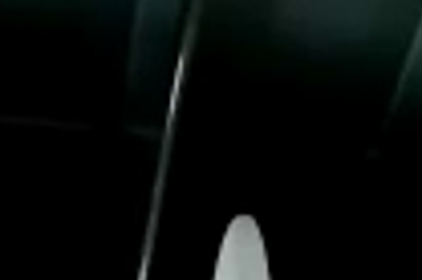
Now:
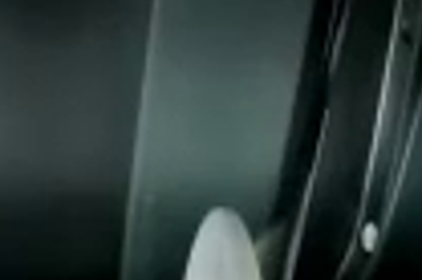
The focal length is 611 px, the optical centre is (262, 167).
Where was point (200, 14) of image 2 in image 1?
out of view
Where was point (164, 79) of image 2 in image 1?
out of view
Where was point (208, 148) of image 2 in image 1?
out of view
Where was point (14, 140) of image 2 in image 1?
out of view
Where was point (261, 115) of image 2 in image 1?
out of view
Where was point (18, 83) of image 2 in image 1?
out of view
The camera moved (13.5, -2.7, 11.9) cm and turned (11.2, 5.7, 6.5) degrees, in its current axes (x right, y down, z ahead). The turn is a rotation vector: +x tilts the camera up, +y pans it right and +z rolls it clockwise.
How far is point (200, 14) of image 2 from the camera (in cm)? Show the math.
Match in image 1: out of view, so can't triangulate
Estimated depth ~ 35.8 cm
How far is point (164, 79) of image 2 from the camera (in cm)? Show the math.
Match in image 1: out of view, so can't triangulate
Estimated depth ~ 36.5 cm
